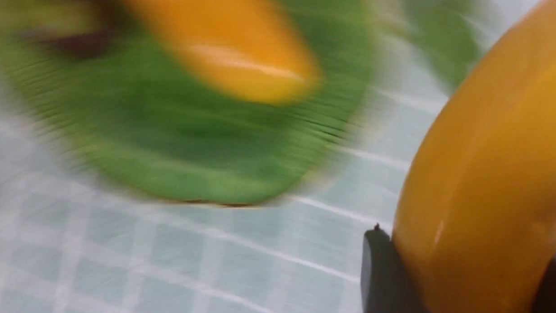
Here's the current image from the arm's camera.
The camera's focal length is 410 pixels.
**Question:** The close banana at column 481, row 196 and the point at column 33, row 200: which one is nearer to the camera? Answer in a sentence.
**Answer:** It's the close banana at column 481, row 196.

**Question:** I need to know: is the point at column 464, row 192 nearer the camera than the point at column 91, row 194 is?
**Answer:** Yes.

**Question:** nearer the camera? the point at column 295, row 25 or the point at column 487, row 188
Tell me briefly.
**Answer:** the point at column 487, row 188

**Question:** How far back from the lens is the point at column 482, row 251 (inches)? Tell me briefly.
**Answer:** Looks like 3.3 inches.

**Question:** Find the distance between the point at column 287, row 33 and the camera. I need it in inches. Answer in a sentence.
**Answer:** The camera is 10.7 inches from the point at column 287, row 33.

